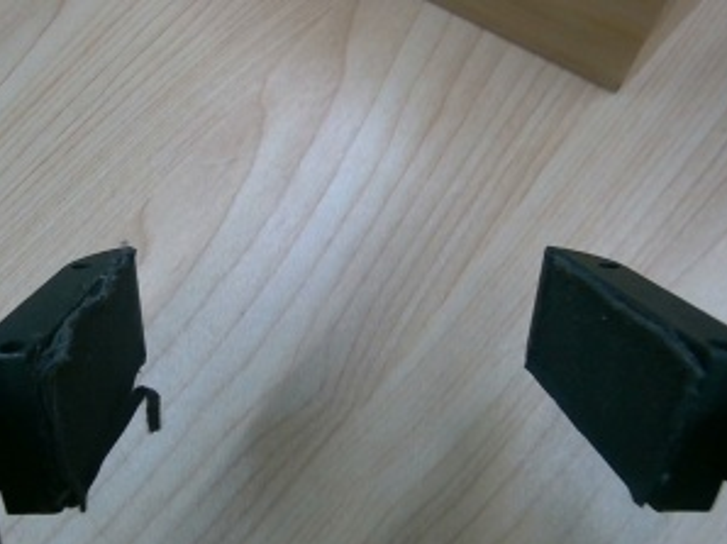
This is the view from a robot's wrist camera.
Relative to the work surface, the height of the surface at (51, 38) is 0.0cm.
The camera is 12.6cm above the work surface.
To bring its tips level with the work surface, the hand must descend 1.9cm.
